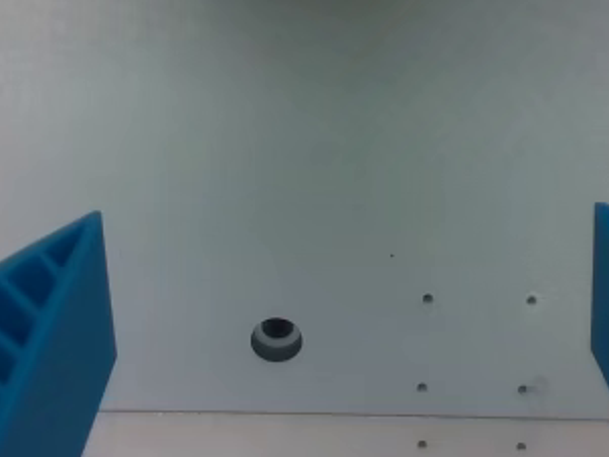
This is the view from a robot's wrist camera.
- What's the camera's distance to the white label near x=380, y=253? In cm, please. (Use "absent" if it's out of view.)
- absent
- Tell me the distance between the point at x=266, y=9 and the point at x=243, y=110. In cm, please.
- 3.5 centimeters.
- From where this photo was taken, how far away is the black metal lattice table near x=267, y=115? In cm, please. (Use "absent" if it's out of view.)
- absent
